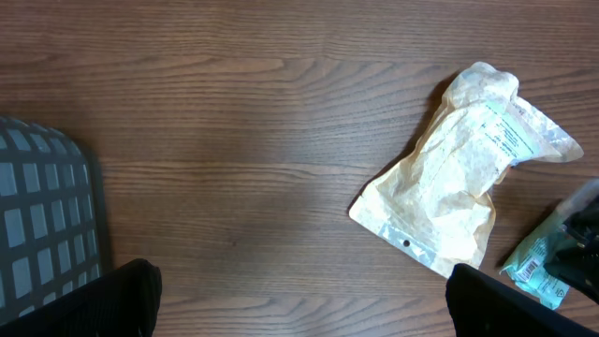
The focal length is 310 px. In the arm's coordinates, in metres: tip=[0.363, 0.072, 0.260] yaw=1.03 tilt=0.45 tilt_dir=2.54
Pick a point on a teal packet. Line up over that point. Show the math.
Teal packet: at (547, 240)
Spot straight below the gripper: (293, 195)
Gap right in the picture ~ 0.293 m
Gap up in the picture ~ -0.047 m
Picture right, in the arm's axes = (cos(yaw), sin(yaw)) = (cos(1.03), sin(1.03)) = (0.515, 0.857)
Picture up, in the arm's axes = (-sin(yaw), cos(yaw)) = (-0.857, 0.515)
Move = gap right * picture right + gap up * picture up = 0.293 * (0.515, 0.857) + (-0.047) * (-0.857, 0.515) = (0.191, 0.227) m
New position = tip + move = (0.363, 0.072) + (0.191, 0.227) = (0.554, 0.299) m
Length of the move = sqrt(0.191**2 + 0.227**2) = 0.297 m
Lined up already (within 0.02 m)? 0.297 >= 0.02, so no
